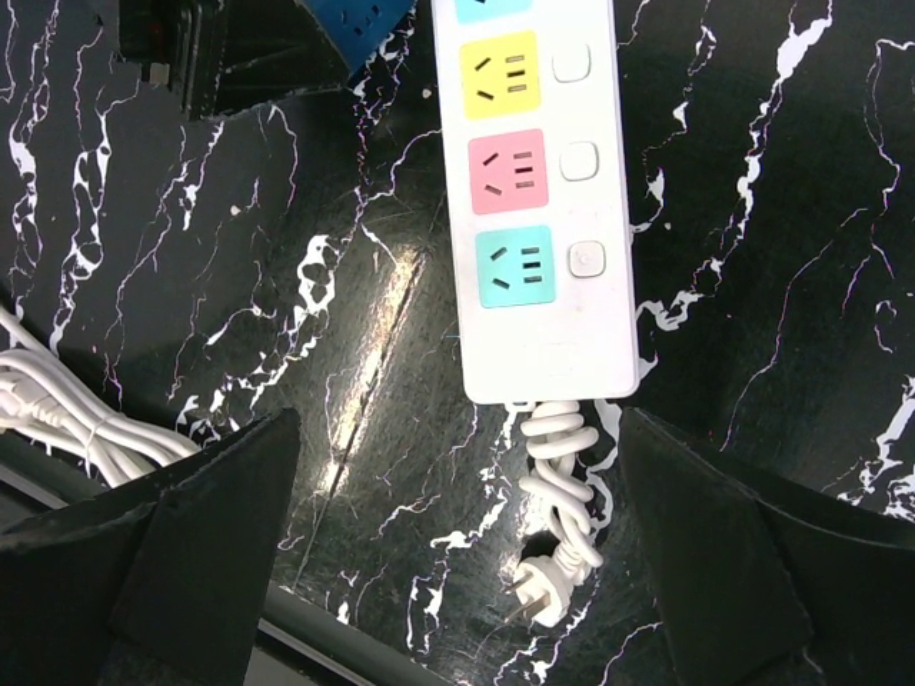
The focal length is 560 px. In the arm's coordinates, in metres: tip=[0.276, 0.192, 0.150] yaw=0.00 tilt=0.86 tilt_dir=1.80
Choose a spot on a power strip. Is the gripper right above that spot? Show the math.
Power strip: pixel (529, 92)
Spot straight below the gripper: (520, 383)
Error right in the picture ≈ 0.006 m
Error up in the picture ≈ 0.127 m
Picture right, in the arm's axes = (cos(yaw), sin(yaw)) = (cos(0.00), sin(0.00)) = (1.000, 0.000)
Picture up, in the arm's axes = (-sin(yaw), cos(yaw)) = (0.000, 1.000)
Move = error right · picture right + error up · picture up = 0.006 · (1.000, 0.000) + 0.127 · (0.000, 1.000) = (0.006, 0.127) m
Target = tip + move = (0.276, 0.192) + (0.006, 0.127) = (0.282, 0.319) m
Distance to move = √(0.006² + 0.127²) = 0.127 m
Lined up (within 0.02 m)? 0.127 ≥ 0.02, so no
